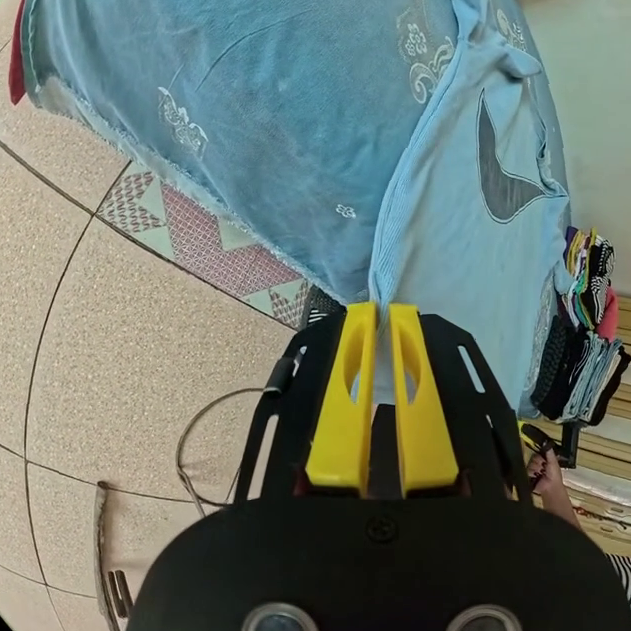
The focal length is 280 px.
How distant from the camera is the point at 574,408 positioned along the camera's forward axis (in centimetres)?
75.0

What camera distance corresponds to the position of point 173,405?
0.67 metres

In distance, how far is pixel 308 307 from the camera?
82.5 cm

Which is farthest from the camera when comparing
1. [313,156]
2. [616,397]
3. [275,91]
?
[616,397]

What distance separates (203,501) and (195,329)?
1.794 ft

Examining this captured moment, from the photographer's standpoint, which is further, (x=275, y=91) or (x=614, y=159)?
(x=614, y=159)

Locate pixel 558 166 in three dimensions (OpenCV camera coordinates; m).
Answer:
(0.875, -0.581, 0.692)

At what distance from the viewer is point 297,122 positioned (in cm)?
18.9

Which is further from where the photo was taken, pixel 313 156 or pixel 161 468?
pixel 161 468

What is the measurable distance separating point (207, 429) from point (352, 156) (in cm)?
76.4

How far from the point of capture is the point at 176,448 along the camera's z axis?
2.260 ft

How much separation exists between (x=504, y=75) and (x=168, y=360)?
3.097ft

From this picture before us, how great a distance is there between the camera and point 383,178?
0.739ft

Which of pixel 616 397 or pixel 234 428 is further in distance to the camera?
pixel 616 397

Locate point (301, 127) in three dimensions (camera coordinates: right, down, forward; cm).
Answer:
(-1.8, -14.5, 19.3)

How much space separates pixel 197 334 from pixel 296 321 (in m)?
0.28

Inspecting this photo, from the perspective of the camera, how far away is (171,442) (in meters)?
0.68

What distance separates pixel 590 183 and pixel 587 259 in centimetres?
36.3

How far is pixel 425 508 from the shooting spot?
4.7cm

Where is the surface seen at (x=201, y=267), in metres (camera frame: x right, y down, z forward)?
(-0.273, -0.111, 0.645)

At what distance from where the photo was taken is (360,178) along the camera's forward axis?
0.22m

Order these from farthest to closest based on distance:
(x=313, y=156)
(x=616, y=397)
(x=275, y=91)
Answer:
1. (x=616, y=397)
2. (x=313, y=156)
3. (x=275, y=91)

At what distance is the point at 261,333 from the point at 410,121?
2.115 feet
